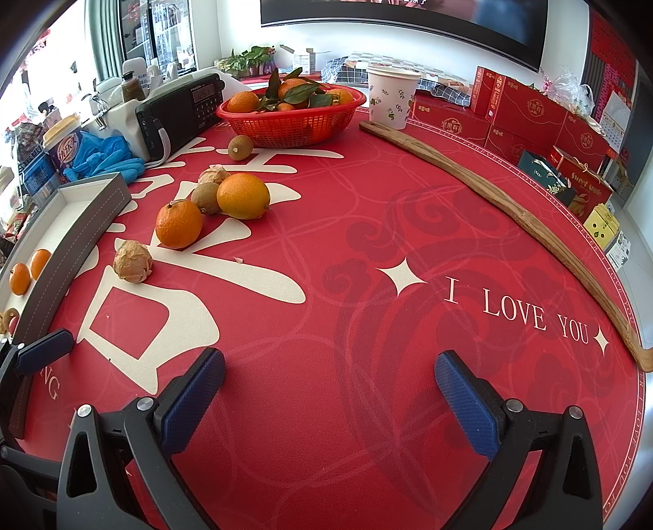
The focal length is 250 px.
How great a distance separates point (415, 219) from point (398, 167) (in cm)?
7.7

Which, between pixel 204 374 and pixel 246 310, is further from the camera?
pixel 246 310

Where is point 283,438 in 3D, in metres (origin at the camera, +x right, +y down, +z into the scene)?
(-0.020, 0.069, 0.091)

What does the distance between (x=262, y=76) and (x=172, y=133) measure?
1634 mm

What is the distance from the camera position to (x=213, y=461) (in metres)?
0.082

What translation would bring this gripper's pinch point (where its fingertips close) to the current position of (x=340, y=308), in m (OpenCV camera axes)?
(0.005, -0.021, 0.001)

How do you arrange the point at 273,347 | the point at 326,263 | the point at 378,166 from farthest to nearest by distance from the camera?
the point at 378,166 > the point at 326,263 > the point at 273,347

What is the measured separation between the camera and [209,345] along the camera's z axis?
116mm

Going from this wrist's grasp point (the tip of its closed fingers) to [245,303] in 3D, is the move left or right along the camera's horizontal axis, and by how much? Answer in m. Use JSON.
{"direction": "left", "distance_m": 0.046}

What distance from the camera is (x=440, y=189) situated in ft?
0.653

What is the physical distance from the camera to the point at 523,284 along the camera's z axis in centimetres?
13.9

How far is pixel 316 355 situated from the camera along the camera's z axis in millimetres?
115

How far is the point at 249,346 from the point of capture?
0.382 feet

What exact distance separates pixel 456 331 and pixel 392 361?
0.041 metres

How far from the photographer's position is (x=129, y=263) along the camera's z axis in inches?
4.88

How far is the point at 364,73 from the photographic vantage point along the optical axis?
1.024 metres

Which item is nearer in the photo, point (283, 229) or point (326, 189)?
point (283, 229)

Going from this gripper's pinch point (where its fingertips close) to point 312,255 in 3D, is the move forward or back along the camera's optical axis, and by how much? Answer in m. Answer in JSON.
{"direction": "forward", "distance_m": 0.022}

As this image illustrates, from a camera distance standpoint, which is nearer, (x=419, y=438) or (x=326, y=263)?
(x=419, y=438)

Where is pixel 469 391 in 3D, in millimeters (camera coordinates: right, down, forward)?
(51, 41, 74)

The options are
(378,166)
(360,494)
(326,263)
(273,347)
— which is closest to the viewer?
(360,494)

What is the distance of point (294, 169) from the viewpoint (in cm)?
21.1

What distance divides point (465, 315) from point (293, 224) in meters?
0.123

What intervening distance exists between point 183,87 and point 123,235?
21.8cm

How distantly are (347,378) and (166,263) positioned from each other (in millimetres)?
138

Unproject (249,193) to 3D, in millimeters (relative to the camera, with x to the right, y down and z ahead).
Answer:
(-51, -55, 150)

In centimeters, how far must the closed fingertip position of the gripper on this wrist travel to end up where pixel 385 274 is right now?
5.2
